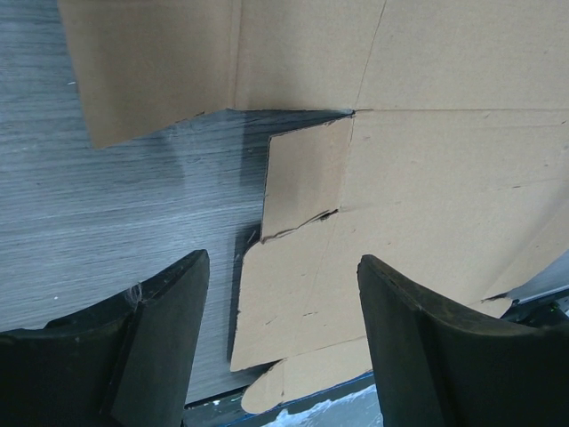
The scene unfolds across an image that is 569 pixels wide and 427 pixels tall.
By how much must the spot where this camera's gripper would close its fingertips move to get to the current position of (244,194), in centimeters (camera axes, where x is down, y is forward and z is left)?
(-2.8, 3.2, 1.9)

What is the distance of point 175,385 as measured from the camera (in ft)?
0.350

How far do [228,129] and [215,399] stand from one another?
11.11 inches

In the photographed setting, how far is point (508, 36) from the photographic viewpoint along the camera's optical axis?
0.175 meters

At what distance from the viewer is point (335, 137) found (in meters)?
0.178

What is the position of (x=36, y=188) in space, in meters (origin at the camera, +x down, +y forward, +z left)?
(-0.011, 0.141, 0.102)

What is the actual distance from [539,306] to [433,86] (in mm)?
474

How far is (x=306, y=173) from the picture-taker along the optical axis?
18.7 cm

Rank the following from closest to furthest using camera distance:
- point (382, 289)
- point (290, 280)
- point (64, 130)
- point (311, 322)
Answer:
point (382, 289) → point (64, 130) → point (290, 280) → point (311, 322)

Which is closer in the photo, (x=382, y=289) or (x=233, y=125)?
(x=382, y=289)

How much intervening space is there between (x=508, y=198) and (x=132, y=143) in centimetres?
28.2

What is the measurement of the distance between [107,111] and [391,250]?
21.4 cm

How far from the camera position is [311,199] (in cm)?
20.1

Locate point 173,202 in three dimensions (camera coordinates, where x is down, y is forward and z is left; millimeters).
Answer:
(-6, 169, 54)

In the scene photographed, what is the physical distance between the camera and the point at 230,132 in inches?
6.15

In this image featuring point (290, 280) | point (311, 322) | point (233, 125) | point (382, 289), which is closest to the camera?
point (382, 289)

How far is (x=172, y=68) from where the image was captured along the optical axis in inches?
5.08

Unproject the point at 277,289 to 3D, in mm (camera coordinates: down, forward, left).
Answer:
(53, 248, 5)

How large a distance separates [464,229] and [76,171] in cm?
27.9

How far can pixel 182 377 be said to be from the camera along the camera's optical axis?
114 mm

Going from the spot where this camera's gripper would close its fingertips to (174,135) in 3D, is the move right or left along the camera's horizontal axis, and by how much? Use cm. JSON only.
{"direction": "left", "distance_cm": 4.5}

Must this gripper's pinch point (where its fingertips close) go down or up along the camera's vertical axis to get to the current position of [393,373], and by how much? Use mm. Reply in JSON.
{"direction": "down", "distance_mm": 29}

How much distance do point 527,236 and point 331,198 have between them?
0.842 feet

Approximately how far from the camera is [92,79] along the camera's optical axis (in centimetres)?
12.0

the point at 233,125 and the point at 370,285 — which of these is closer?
the point at 370,285

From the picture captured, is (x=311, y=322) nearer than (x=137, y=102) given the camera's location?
No

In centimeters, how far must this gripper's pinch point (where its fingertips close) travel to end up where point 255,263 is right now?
7.3
